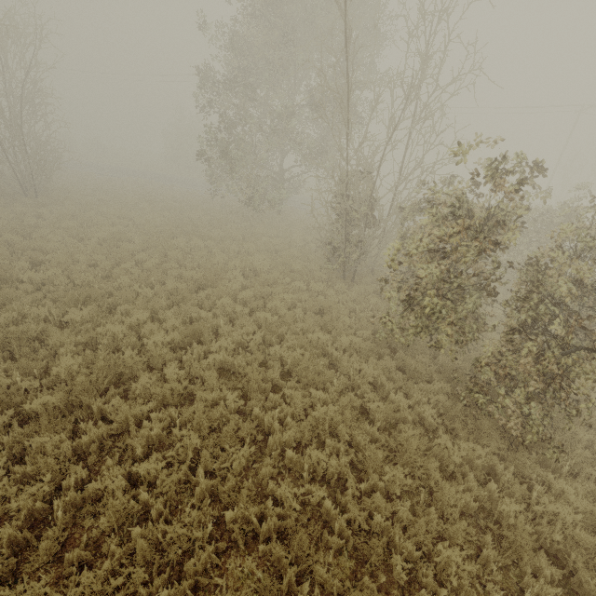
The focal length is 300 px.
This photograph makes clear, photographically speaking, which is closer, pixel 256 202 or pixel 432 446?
pixel 432 446

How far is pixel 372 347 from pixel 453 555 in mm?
4794

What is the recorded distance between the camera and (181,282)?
1063cm

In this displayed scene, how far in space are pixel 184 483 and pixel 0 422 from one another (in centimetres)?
320

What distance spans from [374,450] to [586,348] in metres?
3.72

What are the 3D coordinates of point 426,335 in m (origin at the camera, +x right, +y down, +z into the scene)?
(3.05, 0.90, 7.10)

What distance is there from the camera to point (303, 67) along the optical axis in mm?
17500

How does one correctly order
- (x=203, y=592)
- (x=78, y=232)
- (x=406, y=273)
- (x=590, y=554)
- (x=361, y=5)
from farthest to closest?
(x=361, y=5), (x=78, y=232), (x=406, y=273), (x=590, y=554), (x=203, y=592)

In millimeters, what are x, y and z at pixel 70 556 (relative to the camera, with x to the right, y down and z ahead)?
(-2819, 3199, 3689)

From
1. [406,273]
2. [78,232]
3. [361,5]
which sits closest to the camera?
[406,273]

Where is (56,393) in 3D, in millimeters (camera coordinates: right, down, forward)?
(-4340, 1714, 5352)

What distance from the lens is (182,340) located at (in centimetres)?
773

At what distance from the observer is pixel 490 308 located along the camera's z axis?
1201 cm

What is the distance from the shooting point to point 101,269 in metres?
10.6

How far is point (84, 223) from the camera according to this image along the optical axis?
15.4 m

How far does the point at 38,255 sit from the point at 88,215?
6.71m

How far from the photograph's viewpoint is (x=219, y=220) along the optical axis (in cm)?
1814

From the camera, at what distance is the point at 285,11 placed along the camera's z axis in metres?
14.0

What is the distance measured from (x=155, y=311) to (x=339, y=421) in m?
6.22

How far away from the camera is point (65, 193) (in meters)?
20.4

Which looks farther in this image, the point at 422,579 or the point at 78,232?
the point at 78,232

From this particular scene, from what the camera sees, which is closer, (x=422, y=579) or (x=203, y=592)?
(x=203, y=592)

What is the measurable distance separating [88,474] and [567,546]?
7316mm
